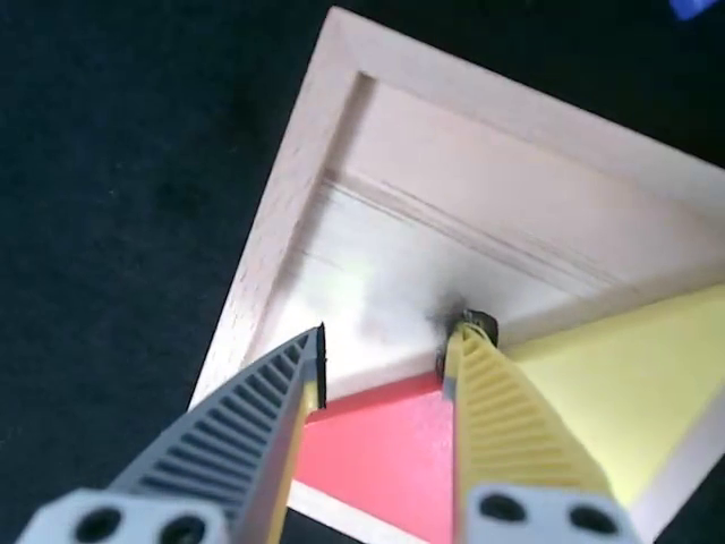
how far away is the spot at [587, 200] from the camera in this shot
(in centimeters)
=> It's about 12cm away.
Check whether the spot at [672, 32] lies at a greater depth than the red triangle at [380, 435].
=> nope
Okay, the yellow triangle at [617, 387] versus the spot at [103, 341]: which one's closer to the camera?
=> The yellow triangle at [617, 387], it seems.
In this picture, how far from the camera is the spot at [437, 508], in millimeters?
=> I'd estimate 143mm.
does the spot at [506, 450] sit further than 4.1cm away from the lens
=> yep
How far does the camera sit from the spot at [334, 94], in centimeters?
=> The camera is 12cm from the spot at [334, 94].
